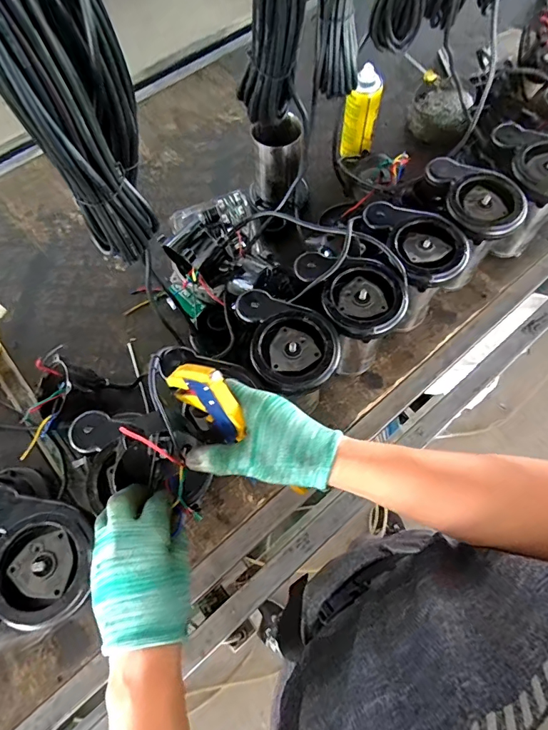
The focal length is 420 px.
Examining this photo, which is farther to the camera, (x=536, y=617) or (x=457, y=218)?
(x=457, y=218)

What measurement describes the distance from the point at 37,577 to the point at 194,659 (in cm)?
24.2

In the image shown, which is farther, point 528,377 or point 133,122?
point 528,377

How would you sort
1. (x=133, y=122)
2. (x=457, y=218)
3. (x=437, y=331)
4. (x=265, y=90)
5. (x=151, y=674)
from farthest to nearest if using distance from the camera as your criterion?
(x=437, y=331)
(x=457, y=218)
(x=265, y=90)
(x=133, y=122)
(x=151, y=674)

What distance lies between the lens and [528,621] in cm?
25.2

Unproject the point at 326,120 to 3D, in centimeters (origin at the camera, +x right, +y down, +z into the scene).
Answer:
(9.9, -46.1, 79.5)

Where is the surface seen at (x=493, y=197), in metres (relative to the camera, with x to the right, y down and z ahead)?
(0.334, -0.255, 0.642)

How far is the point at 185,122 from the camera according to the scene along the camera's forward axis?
100.5 centimetres

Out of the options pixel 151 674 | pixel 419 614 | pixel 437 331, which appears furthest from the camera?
pixel 437 331

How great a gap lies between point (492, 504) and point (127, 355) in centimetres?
60.6

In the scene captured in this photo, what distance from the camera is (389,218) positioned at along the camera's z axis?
24.83 inches

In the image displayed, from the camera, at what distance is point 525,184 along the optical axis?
0.654 m

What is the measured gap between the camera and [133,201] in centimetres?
39.9

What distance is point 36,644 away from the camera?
582mm

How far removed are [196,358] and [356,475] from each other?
27.6cm

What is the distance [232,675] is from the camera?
1.223 m

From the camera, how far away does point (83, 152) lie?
341mm

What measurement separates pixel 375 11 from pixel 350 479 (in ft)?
1.906

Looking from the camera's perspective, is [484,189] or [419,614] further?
[484,189]

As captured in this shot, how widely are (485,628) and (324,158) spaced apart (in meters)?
0.838

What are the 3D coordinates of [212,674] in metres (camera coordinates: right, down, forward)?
(-0.177, 0.892, 1.212)

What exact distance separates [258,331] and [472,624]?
391 millimetres

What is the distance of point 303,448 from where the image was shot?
1.219 ft
